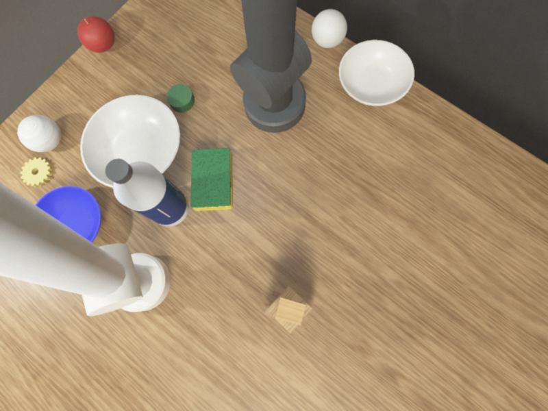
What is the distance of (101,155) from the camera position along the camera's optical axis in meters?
0.665

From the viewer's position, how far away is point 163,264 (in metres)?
0.607

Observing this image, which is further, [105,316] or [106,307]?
[105,316]

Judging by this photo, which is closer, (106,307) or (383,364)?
(106,307)

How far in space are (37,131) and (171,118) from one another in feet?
0.755

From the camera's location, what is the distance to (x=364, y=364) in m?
0.569

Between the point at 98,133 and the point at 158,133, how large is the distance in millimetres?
107

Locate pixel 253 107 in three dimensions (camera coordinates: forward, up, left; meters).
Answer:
(0.649, 0.175, 0.036)

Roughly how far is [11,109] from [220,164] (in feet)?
4.612

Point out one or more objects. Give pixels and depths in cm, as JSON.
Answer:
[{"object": "bottle", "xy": [147, 192], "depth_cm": 49.5}, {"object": "ball", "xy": [329, 28], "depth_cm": 65.3}, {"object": "sponge", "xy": [212, 179], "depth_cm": 62.6}, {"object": "gear", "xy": [41, 174], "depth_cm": 66.8}]

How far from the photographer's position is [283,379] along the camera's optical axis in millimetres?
570

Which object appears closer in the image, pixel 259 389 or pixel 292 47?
pixel 292 47

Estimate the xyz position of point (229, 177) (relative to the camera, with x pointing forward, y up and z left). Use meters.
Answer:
(0.626, 0.048, 0.076)

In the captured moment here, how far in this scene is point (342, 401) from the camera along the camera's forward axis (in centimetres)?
55.8

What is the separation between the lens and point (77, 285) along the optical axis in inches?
14.17

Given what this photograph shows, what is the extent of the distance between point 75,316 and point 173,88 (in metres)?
0.439

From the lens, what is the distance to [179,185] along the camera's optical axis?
65.8 centimetres

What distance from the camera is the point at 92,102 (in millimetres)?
710
